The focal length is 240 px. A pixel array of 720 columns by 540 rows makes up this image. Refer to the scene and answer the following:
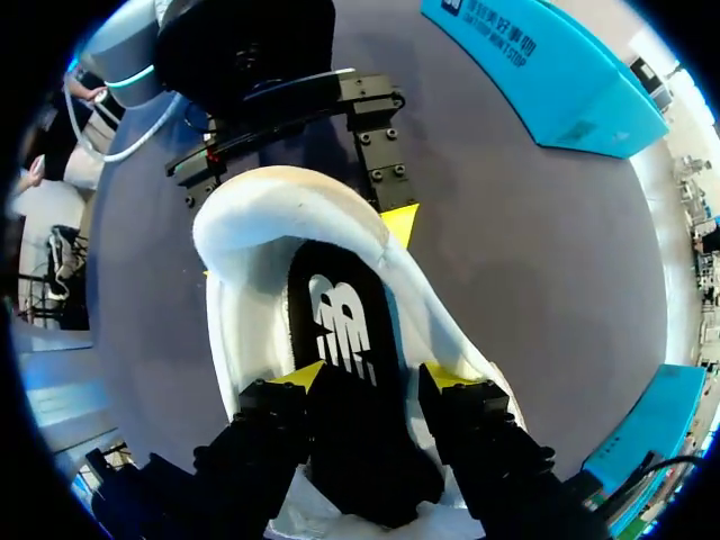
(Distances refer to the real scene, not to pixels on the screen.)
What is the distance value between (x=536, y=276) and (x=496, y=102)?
196mm

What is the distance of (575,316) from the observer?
0.538 ft

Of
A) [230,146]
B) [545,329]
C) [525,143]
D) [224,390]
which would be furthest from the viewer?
[525,143]

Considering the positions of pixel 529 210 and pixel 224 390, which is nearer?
pixel 224 390

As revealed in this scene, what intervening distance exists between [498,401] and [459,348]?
1.13 inches

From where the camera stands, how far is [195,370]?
5.74 inches

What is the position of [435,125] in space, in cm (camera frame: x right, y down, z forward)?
(5.4, -13.6, 17.7)

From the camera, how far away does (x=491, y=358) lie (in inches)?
6.20

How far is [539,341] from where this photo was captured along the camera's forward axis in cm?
16.0

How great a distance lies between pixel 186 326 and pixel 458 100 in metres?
0.333

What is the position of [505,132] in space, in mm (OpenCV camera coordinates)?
(132, -147, 182)

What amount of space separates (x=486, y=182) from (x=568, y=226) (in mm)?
102

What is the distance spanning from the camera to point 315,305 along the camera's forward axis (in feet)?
0.368

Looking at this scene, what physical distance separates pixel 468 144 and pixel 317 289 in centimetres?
17.9

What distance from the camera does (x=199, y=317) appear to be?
5.95 inches

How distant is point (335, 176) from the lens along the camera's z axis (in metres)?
0.168

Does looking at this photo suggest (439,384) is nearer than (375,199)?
Yes

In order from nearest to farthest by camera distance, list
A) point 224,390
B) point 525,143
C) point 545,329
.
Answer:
point 224,390 < point 545,329 < point 525,143

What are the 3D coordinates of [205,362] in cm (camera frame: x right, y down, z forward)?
(-14.0, 7.0, 14.7)

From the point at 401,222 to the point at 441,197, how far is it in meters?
0.073

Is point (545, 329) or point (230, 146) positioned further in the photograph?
point (545, 329)

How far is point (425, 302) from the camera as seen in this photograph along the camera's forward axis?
0.085 m

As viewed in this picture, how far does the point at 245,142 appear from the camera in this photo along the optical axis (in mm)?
95
